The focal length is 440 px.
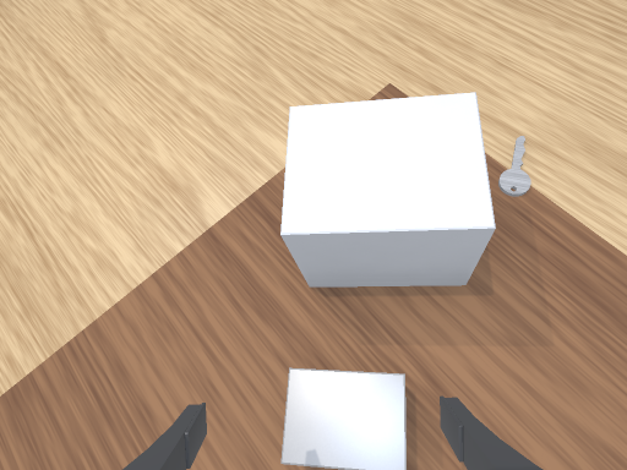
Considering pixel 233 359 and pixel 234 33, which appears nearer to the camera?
pixel 233 359

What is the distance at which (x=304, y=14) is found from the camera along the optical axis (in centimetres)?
40.4

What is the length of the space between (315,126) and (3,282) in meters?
0.275

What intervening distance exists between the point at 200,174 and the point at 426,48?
0.213 meters

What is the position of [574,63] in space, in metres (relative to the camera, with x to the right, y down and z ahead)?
(0.200, -0.131, 0.336)

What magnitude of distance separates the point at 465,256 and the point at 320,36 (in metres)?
0.255

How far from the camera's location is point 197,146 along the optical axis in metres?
0.361

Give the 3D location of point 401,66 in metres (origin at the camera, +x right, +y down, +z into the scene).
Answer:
(0.072, -0.138, 0.361)

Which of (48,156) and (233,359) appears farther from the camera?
(48,156)

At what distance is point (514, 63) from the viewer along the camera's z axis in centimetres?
34.5

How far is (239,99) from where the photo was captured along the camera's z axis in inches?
14.72

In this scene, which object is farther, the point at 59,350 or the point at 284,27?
the point at 284,27

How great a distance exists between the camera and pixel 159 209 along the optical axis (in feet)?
1.119

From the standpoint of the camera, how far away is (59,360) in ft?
0.995

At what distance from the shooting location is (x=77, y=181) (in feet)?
1.199

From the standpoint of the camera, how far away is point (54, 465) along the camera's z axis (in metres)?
0.275

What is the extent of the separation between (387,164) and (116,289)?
218mm
